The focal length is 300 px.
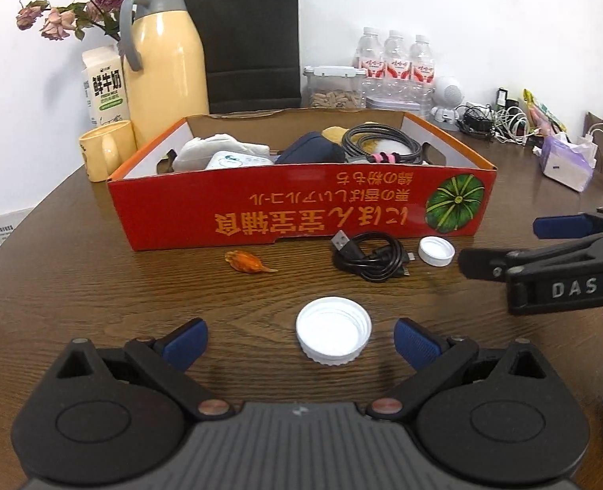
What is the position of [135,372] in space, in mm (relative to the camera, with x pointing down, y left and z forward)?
(41, 53, 77)

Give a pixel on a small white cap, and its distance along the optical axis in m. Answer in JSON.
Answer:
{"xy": [436, 251], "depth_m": 0.221}

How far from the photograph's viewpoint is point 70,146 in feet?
2.01

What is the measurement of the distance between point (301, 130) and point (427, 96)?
400 mm

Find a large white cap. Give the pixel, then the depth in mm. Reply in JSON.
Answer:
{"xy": [333, 331], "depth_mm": 157}

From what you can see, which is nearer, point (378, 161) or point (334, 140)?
point (378, 161)

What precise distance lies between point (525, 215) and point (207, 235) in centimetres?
36.6

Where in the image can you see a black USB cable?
(371, 256)

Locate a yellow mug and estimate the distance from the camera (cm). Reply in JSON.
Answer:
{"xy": [104, 149], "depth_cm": 33.5}

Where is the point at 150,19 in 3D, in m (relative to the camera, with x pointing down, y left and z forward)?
(-0.344, 0.230, 0.308)

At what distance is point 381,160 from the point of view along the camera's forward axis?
0.26m

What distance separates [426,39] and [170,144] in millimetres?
608

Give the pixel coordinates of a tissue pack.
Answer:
(567, 168)

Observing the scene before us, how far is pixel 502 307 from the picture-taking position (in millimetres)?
181

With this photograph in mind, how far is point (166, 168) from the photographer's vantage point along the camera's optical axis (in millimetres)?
302

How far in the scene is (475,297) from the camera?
7.53 inches

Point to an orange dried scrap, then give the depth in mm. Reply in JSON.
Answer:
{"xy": [246, 261], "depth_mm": 212}

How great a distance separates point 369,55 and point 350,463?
27.48 inches

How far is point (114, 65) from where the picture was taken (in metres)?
0.40

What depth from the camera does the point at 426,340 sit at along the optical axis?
104 millimetres

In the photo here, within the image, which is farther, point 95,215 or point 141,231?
point 95,215

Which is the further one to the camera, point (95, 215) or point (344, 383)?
point (95, 215)

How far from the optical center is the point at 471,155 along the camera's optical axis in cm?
24.7
